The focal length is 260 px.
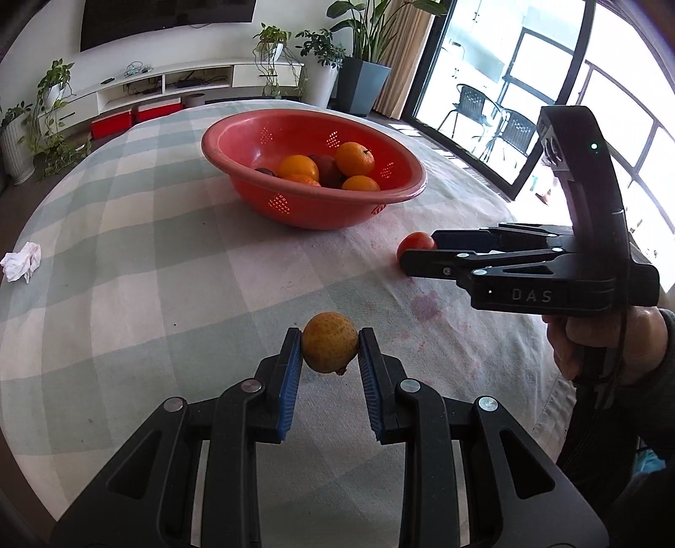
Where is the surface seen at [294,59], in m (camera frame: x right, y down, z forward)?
(-0.260, -1.616, 1.498)

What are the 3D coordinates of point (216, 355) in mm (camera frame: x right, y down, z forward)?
(-61, 47, 128)

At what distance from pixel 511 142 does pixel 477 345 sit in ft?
8.10

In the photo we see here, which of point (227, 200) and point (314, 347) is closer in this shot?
point (314, 347)

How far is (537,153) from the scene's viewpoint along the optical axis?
1373 mm

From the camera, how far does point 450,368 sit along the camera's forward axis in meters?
0.15

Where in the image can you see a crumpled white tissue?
(22, 262)

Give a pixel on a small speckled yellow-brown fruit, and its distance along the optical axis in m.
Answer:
(330, 347), 0.104 m

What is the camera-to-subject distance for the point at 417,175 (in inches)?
7.84

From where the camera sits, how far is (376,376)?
86 mm

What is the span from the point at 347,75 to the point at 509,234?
2240 millimetres

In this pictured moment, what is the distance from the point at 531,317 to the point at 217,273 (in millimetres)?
284

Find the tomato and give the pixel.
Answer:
(414, 243)

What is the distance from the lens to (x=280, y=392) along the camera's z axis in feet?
0.24

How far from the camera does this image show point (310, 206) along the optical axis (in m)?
0.17

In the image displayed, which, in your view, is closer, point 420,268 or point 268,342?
point 268,342

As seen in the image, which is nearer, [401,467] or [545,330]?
[401,467]

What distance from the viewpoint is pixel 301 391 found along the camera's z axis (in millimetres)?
127

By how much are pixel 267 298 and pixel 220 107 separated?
0.42 m

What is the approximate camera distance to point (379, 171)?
25.9 cm
